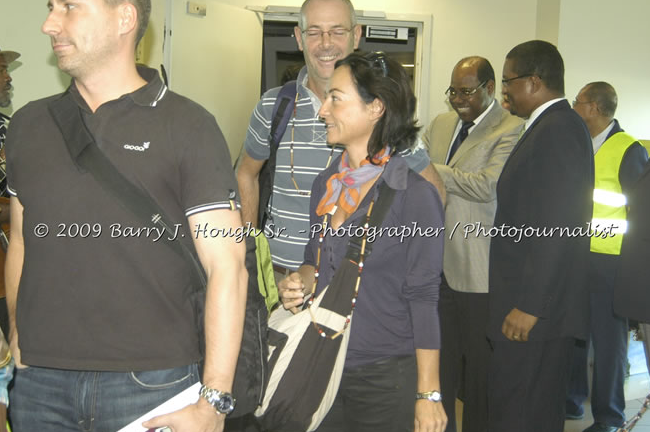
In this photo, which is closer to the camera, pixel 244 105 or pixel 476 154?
pixel 476 154

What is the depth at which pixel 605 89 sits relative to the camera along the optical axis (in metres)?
5.24

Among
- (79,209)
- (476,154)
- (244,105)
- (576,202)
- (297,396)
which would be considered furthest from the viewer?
(244,105)

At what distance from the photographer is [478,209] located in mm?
3838

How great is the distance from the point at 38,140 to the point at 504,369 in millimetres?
1944

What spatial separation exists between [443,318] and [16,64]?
10.4 feet

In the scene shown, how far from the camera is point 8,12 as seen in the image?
5320 mm

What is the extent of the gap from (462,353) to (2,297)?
2141 mm

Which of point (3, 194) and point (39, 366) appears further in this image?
point (3, 194)

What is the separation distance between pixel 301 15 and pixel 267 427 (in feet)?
4.88

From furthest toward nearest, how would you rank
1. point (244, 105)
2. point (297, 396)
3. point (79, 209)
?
point (244, 105), point (297, 396), point (79, 209)

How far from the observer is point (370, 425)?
2215mm

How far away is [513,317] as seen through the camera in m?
2.94

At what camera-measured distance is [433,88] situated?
665 cm

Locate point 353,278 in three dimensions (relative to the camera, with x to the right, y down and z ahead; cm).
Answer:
(7, 16, 218)

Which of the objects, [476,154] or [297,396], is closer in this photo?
[297,396]

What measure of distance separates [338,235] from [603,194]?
312 centimetres

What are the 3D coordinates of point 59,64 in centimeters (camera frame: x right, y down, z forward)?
(-55, -32, 176)

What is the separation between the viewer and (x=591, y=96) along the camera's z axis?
5.28 m

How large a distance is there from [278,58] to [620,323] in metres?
3.54

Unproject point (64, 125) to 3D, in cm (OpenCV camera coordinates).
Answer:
(-53, -18, 170)

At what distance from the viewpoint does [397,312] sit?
2.25 metres

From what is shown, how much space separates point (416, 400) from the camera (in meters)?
2.25
